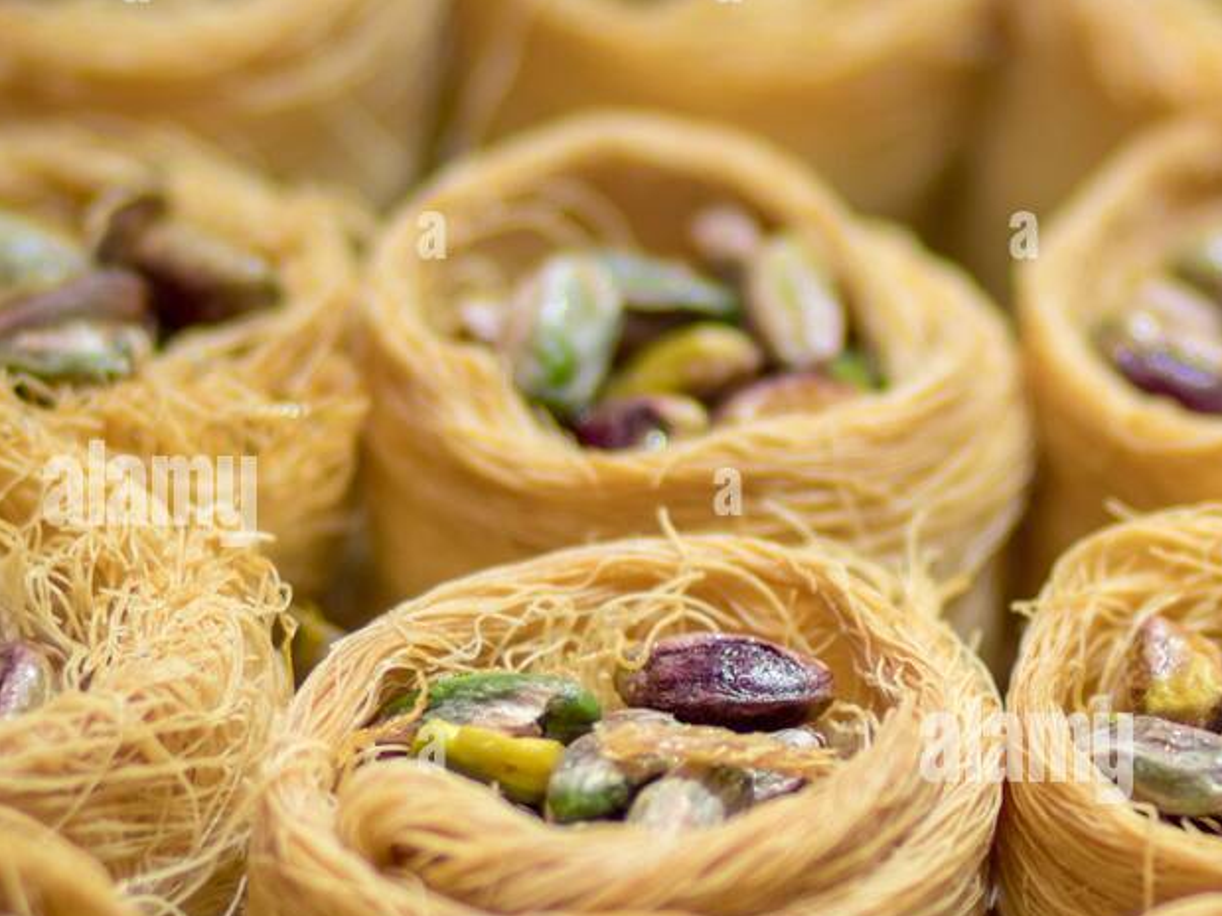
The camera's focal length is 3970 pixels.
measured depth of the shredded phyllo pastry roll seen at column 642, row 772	29 centimetres
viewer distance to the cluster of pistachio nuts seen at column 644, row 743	29 centimetres
